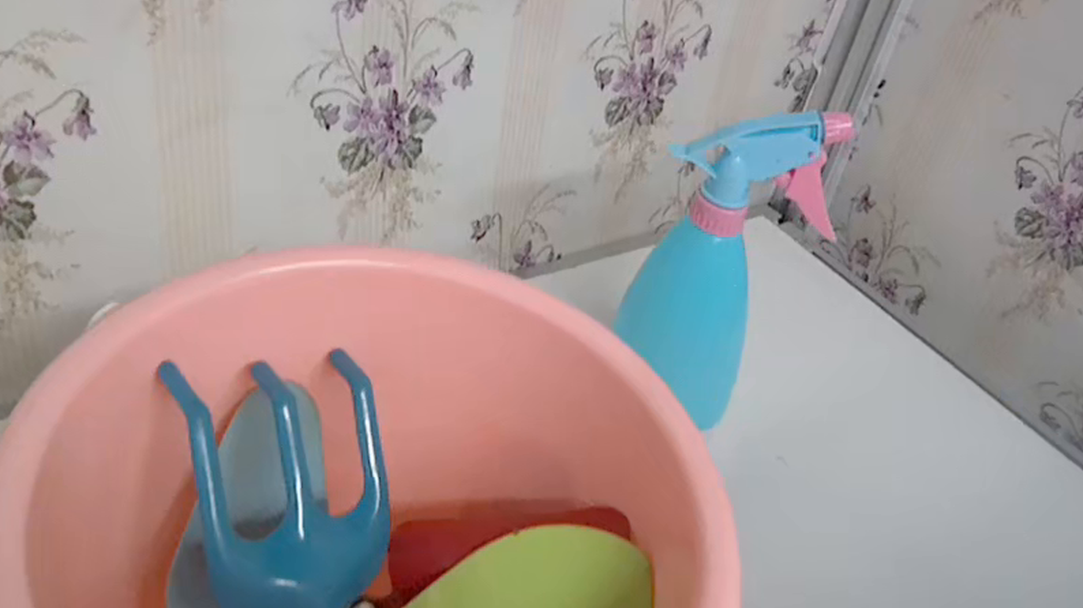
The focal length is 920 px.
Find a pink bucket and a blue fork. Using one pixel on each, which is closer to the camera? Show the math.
Pink bucket: pixel (520, 408), depth ≈ 35.2 cm
Blue fork: pixel (292, 578), depth ≈ 31.3 cm
Depths: 31.3 < 35.2
Closer: blue fork
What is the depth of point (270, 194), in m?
0.546
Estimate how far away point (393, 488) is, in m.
0.369
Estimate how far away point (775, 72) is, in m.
0.775
